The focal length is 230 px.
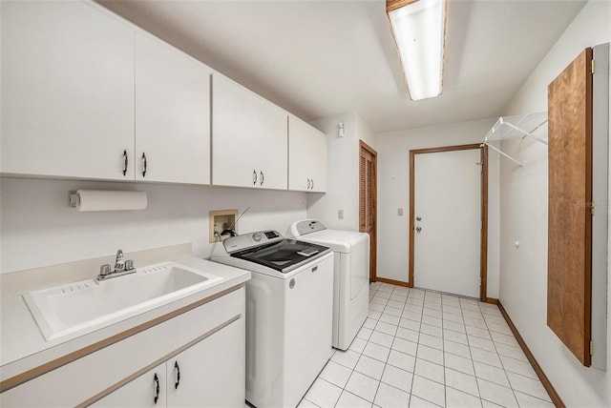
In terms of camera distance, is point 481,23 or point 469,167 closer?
point 481,23

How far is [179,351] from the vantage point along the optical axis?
1.01 meters

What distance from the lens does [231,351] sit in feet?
4.12

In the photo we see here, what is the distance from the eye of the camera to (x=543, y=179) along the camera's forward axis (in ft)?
5.37

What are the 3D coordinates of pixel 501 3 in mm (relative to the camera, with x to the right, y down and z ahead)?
(1043, -1068, 1198)

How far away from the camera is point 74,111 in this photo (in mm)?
902

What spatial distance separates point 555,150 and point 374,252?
2.51 m

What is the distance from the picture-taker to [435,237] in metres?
3.26

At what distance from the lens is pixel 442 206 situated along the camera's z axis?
3209 mm

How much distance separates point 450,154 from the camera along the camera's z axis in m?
3.14

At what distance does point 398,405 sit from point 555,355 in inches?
42.3

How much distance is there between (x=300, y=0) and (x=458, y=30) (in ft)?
3.28

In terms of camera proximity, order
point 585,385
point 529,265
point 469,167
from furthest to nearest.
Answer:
point 469,167 > point 529,265 > point 585,385

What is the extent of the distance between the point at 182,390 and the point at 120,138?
3.88 feet

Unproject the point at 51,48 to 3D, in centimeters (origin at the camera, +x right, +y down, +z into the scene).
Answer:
(-96, -59, 85)

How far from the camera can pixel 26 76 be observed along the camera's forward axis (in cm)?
80

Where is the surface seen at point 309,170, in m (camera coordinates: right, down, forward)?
(0.05, -0.37, 2.43)

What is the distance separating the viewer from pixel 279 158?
6.48 ft

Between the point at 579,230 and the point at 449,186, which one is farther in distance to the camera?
the point at 449,186

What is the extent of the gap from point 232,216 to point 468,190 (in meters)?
3.06

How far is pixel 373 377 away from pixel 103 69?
247 cm

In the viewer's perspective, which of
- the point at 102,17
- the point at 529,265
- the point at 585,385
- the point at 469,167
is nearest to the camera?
the point at 102,17

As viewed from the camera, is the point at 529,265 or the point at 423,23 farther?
the point at 529,265
